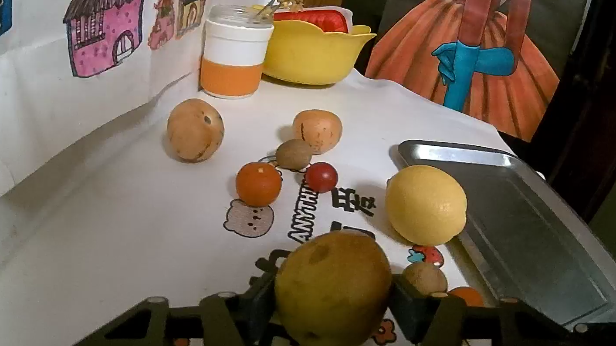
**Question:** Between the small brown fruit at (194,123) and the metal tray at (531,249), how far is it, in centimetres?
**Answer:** 31.1 centimetres

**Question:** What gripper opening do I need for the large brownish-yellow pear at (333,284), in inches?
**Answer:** 2.0 inches

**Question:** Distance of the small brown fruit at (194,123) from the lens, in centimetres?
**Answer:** Roughly 22.4 centimetres.

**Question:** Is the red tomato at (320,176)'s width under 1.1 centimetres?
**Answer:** no

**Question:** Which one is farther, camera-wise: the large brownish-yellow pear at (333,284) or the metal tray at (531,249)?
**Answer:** Probably the metal tray.

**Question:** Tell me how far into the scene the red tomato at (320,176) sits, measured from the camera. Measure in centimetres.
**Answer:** I'd say 24.6 centimetres.

